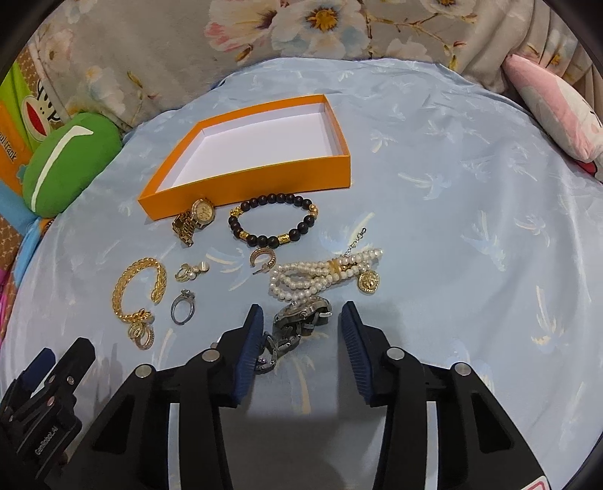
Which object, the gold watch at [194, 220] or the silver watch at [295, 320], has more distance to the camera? The gold watch is farther.
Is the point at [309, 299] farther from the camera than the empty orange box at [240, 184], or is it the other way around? The empty orange box at [240, 184] is more distant.
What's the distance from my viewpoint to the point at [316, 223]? Looks like 17.2 cm.
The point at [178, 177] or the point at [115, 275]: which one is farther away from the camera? The point at [178, 177] is farther.
